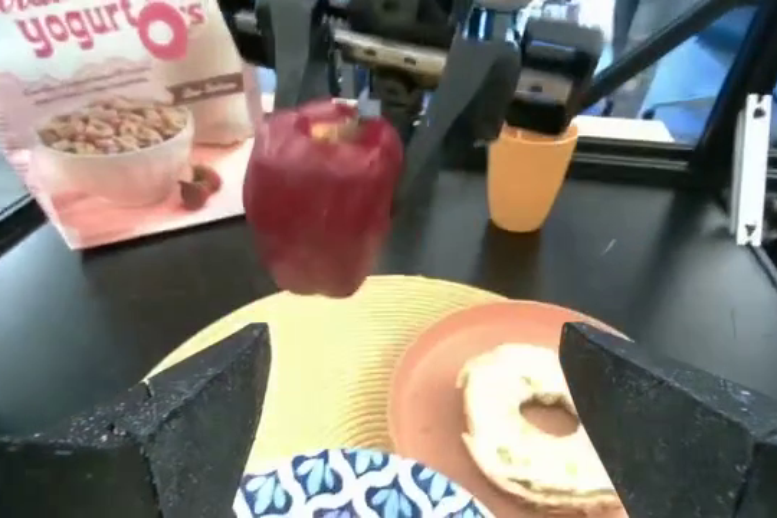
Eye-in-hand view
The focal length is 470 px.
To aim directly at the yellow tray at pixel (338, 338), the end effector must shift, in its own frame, down.
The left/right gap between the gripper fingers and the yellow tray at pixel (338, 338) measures 3.8 centimetres to the left.
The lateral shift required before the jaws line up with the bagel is 8.3 centimetres to the right.
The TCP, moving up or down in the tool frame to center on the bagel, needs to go 13.7 centimetres down.
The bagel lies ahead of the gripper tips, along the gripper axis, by 10.6 centimetres.
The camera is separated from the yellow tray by 36.1 centimetres.
